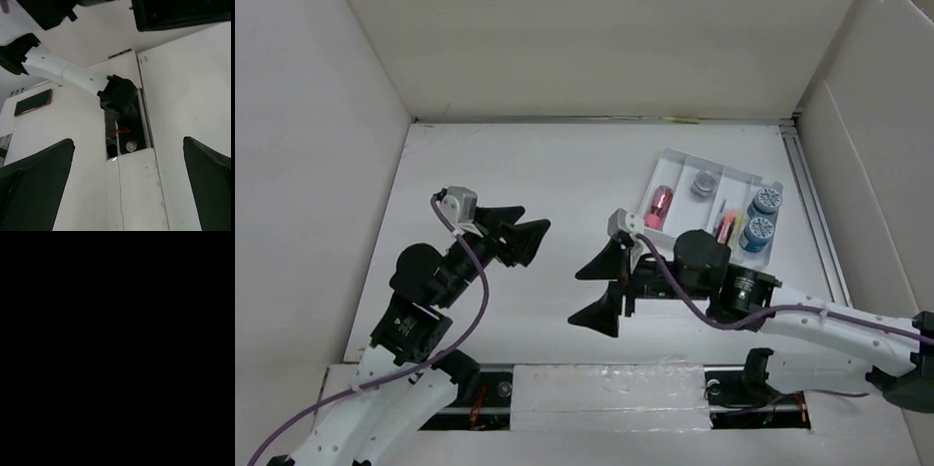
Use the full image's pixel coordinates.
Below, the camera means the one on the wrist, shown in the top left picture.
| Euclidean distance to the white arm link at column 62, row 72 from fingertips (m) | 0.333 |
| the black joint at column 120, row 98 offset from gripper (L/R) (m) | left: 0.026 |
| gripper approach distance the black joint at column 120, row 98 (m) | 0.217 |
